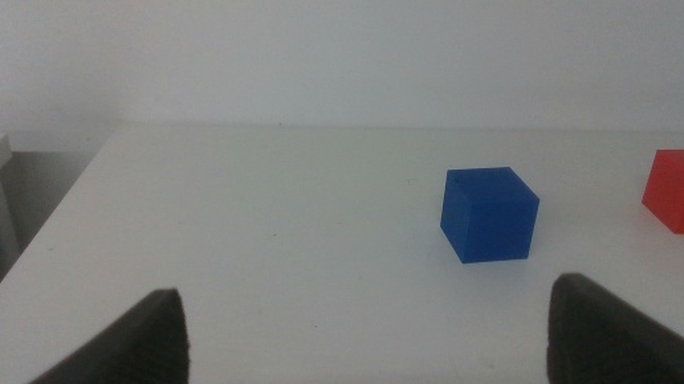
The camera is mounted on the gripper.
[request] What advance is still needed to bring the fingertips level with the blue cube at pixel (489, 213), in metres? A rough figure will do.
[reply] 0.28 metres
[request] Sideways distance, fingertips to the blue cube at pixel (489, 213), in metres? A rough figure will do.
[reply] right by 0.09 metres
